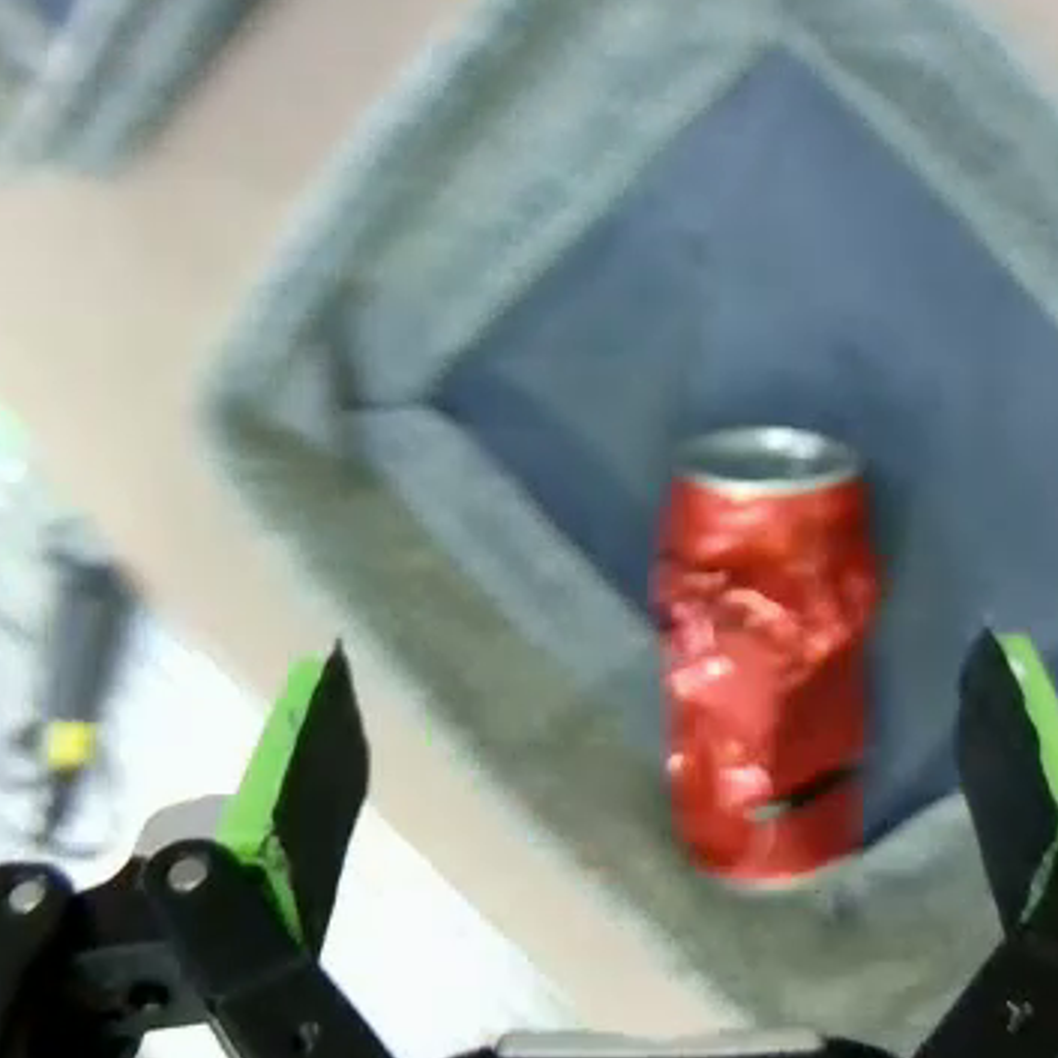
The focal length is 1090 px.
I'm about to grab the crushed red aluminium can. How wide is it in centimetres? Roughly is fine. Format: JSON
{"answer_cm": 5}

